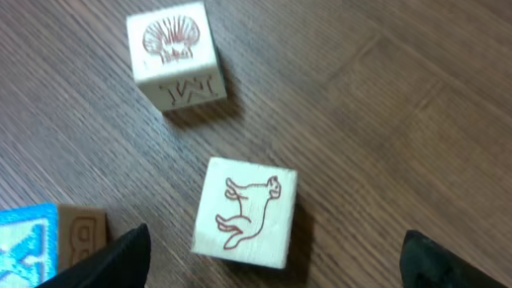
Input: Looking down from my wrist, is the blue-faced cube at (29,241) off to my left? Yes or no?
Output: yes
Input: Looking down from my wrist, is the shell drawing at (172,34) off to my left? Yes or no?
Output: yes
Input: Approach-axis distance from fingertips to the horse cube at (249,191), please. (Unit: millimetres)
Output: Estimated 12 mm.
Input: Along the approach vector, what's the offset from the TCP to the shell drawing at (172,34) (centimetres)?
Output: 5.0 cm more.
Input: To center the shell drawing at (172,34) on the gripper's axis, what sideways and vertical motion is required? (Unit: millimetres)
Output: It's 38 mm to the left and 53 mm up in the gripper's frame.
